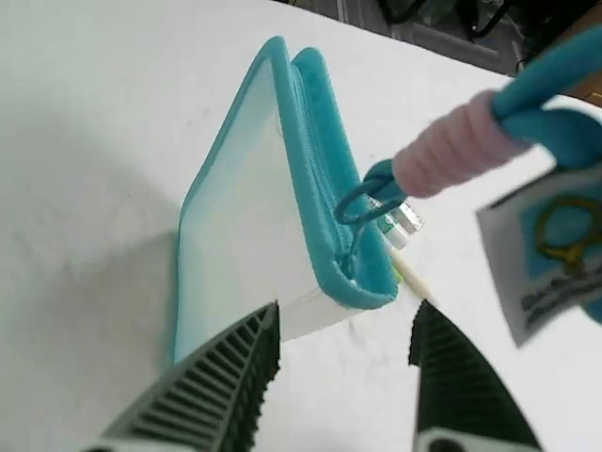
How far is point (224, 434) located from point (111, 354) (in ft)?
0.806

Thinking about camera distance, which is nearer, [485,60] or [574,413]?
[574,413]

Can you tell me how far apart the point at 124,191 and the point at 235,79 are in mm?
170

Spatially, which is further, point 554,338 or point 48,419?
point 554,338

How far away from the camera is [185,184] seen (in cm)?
36.8

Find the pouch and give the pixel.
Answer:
[245,217]

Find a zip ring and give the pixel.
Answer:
(362, 201)

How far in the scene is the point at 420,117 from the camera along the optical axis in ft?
1.745

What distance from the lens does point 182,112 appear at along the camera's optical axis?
395 millimetres

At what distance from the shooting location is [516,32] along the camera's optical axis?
2.206 m

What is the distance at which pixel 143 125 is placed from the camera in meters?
0.373

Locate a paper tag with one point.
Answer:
[541, 255]

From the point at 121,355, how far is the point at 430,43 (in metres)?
1.933

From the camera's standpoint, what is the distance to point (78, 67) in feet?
1.212

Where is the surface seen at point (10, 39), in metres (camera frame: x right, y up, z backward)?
(-0.244, 0.158, -0.354)

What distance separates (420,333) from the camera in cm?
11.5

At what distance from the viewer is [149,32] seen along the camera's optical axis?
0.414 m

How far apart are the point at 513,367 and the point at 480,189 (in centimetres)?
20.9

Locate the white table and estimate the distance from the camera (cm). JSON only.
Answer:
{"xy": [86, 104], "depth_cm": 35.9}

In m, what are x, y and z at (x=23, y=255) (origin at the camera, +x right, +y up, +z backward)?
(-0.194, -0.019, -0.296)

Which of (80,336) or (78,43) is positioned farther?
(78,43)
